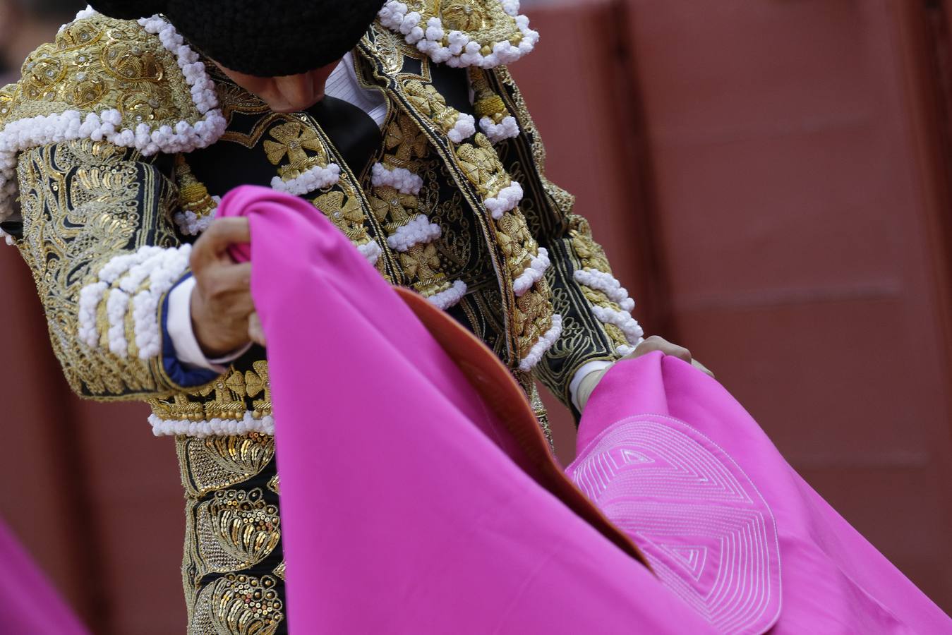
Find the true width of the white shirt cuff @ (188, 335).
0.3 feet
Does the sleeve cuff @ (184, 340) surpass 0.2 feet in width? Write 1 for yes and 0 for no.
1
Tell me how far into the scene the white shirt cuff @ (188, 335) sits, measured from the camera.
5.4 feet
